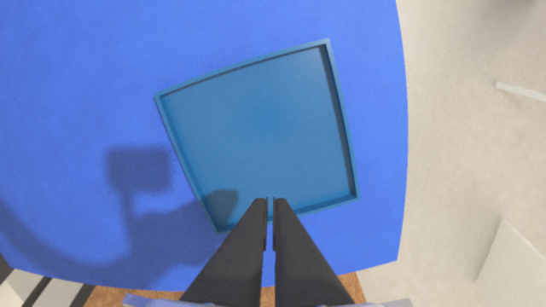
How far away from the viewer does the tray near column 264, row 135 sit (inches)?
9.0 inches
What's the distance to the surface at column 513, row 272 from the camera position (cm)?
115.6 centimeters
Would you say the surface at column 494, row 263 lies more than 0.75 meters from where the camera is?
Yes
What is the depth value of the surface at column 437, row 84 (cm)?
102.1 centimeters
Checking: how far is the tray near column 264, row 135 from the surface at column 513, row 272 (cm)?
234.8 centimeters
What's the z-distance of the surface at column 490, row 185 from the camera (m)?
1.246 meters
